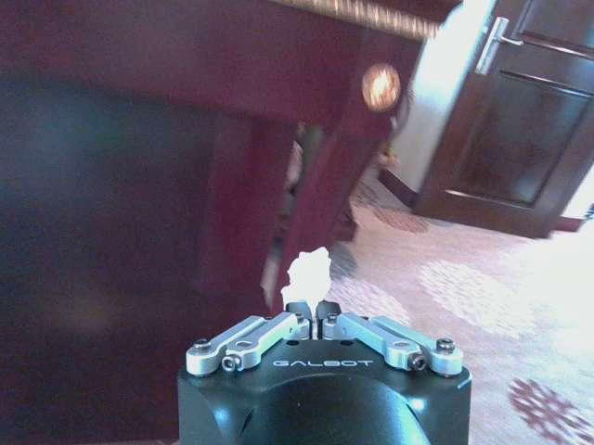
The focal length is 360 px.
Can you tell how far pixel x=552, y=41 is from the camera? 1.516m
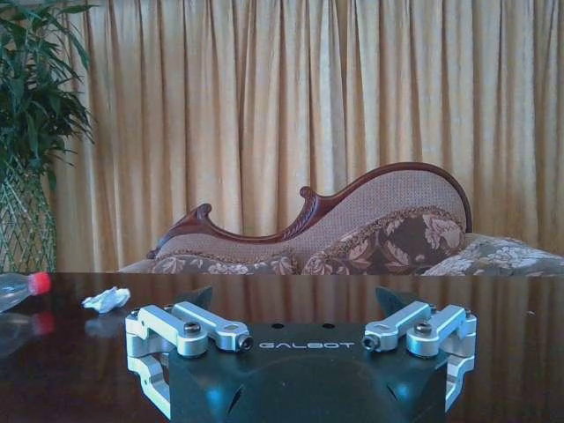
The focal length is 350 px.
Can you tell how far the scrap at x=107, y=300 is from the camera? 0.479m
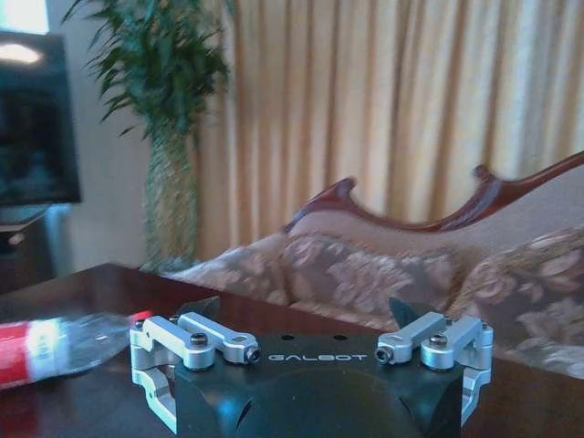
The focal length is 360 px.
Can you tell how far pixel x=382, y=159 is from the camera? 2.082m
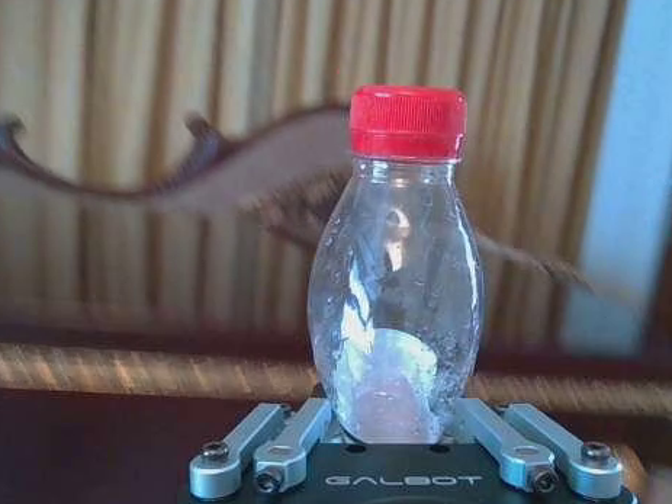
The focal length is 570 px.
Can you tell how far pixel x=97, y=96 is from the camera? 2.316m
